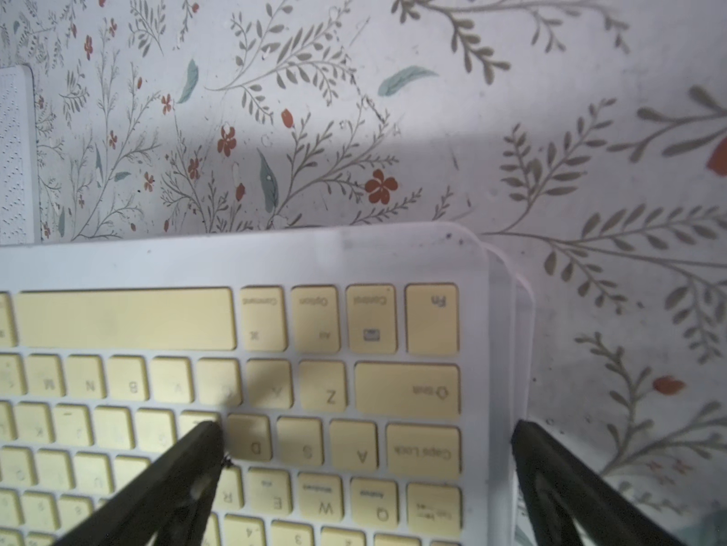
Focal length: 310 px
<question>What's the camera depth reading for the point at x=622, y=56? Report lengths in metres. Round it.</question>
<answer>0.08 m</answer>
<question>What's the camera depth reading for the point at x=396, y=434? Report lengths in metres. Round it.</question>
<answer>0.09 m</answer>
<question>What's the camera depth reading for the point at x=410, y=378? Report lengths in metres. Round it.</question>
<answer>0.09 m</answer>
